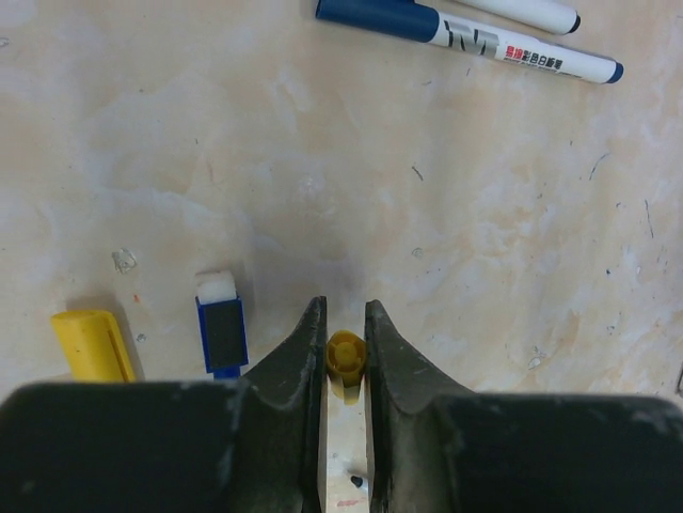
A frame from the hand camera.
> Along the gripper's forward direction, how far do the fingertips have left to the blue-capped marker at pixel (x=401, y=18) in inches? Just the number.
2.5
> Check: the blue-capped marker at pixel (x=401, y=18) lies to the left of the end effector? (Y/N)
N
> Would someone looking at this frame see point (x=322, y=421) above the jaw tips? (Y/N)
N
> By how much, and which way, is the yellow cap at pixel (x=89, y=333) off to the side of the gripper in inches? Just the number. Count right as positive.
-2.8
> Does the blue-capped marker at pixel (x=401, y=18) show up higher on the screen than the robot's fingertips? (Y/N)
Y
